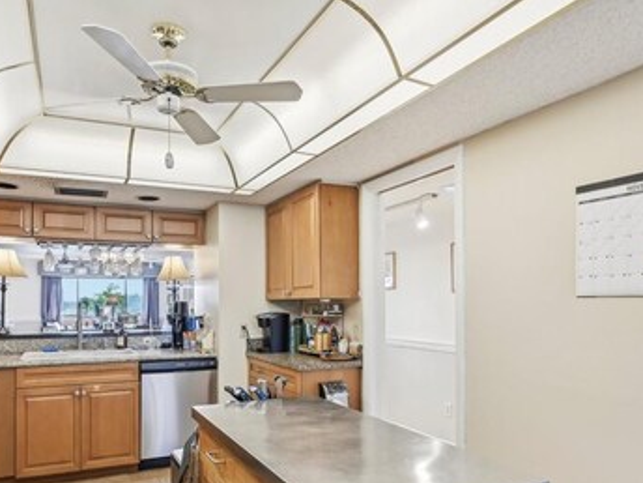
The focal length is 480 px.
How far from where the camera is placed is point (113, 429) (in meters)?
3.54

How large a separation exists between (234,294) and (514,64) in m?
2.88

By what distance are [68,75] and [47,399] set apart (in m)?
2.38

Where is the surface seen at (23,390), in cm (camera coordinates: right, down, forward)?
(-227, 113, 329)

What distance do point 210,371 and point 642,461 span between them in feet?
10.1

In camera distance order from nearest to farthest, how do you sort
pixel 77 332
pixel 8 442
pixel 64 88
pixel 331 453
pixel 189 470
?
1. pixel 331 453
2. pixel 189 470
3. pixel 64 88
4. pixel 8 442
5. pixel 77 332

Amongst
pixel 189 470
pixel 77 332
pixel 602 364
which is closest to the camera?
pixel 189 470

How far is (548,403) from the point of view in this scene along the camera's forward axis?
2.25m

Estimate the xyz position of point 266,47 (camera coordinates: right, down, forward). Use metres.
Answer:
(-0.27, -0.85, 2.28)

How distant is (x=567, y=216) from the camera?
90.0 inches

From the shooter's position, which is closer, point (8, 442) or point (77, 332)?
point (8, 442)

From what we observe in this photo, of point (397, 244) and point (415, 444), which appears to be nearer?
point (415, 444)

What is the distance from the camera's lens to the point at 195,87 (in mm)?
1999

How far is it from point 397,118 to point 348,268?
147 cm

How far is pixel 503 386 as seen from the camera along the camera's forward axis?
2.47 m

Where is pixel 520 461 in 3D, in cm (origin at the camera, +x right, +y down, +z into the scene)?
(97, 109, 233)

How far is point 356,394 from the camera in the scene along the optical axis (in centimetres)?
356

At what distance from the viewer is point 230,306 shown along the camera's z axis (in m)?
4.14

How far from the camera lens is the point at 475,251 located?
272cm

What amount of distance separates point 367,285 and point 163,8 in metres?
2.35

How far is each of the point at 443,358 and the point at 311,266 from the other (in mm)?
1923

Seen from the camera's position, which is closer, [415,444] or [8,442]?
[415,444]

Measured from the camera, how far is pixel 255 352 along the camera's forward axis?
4.08m
